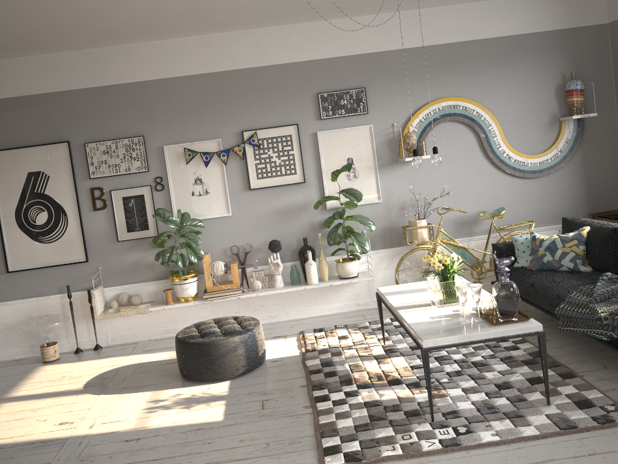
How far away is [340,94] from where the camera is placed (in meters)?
5.82

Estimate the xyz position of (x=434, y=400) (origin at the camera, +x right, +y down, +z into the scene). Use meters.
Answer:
(0.79, 1.06, 3.72)

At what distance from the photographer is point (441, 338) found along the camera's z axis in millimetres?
3385

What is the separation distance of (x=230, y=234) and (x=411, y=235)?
1.84 meters

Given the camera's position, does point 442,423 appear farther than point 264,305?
No

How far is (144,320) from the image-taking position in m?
5.98

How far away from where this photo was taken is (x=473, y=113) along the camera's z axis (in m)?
5.92

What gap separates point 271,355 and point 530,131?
352cm

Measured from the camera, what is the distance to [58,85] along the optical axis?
5641mm

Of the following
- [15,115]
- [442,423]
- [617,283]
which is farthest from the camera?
[15,115]

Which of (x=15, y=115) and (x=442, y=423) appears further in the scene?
(x=15, y=115)

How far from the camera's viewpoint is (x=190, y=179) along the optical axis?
5821mm

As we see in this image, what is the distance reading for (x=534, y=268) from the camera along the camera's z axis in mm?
5120

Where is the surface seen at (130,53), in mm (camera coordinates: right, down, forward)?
(-1787, -1789, 5651)

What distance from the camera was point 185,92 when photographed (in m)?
5.73

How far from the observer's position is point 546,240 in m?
5.05

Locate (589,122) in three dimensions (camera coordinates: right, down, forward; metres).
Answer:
(2.94, -1.15, 6.05)

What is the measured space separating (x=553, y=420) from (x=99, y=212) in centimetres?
449

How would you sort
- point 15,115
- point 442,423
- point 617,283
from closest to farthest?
1. point 442,423
2. point 617,283
3. point 15,115

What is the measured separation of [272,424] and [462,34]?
428 centimetres

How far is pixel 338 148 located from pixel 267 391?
2665mm

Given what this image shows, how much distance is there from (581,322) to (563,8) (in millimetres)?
3597

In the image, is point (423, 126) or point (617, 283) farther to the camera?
point (423, 126)
